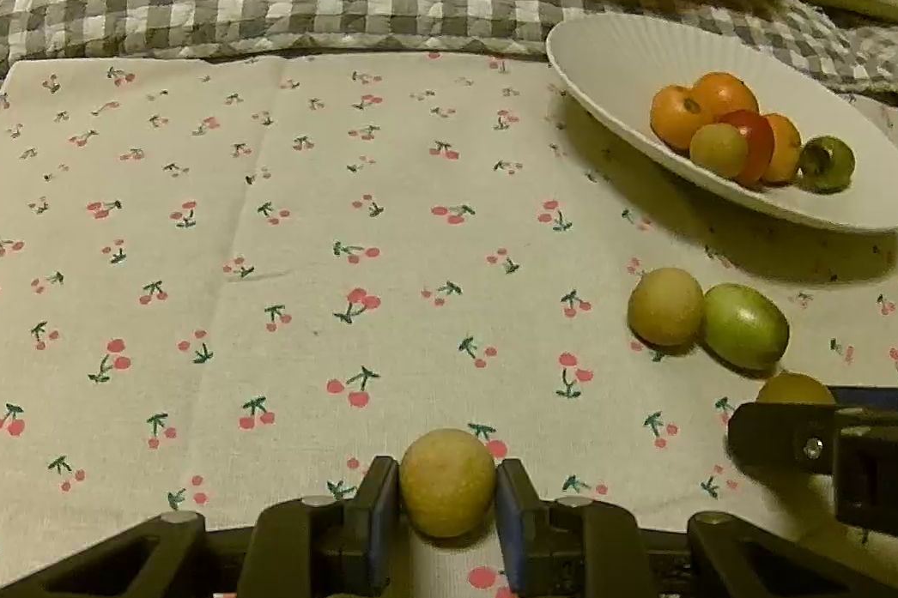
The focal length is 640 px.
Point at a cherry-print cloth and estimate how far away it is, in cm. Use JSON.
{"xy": [200, 262], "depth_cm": 22.5}
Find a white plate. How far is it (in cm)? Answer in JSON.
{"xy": [595, 60], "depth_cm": 31.5}
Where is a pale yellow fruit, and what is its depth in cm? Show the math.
Position in the image: (446, 482)
Edge pixels: (447, 428), (447, 543)
Size in the image = 543 - 428 = 115 px
True size ≈ 2.8 cm
Distance = focal length × true size / size in the image = 640 × 2.8 / 115 = 15.6 cm
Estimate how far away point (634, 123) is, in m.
0.298
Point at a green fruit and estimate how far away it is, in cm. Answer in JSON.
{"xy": [745, 326], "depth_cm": 20.1}
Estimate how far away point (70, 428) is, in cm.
17.0
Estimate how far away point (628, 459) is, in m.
0.182
